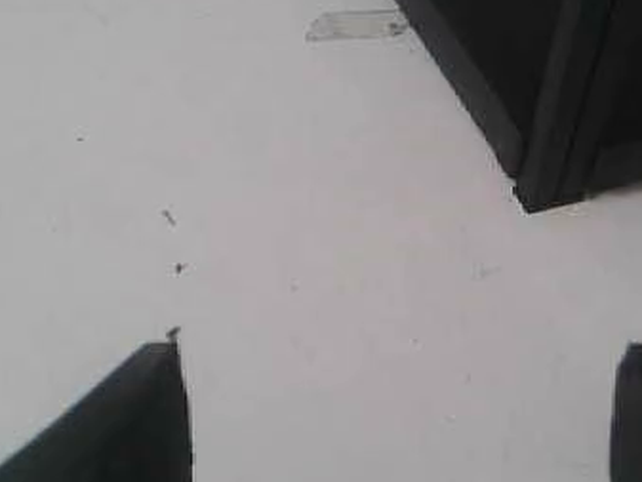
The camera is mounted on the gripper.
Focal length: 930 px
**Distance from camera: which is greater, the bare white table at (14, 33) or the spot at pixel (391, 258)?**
bare white table at (14, 33)

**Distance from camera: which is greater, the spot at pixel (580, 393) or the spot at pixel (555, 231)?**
spot at pixel (555, 231)

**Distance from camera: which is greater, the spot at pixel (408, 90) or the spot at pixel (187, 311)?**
spot at pixel (408, 90)

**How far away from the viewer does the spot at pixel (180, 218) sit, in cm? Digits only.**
32.1

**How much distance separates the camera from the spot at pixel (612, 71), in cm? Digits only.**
28.8

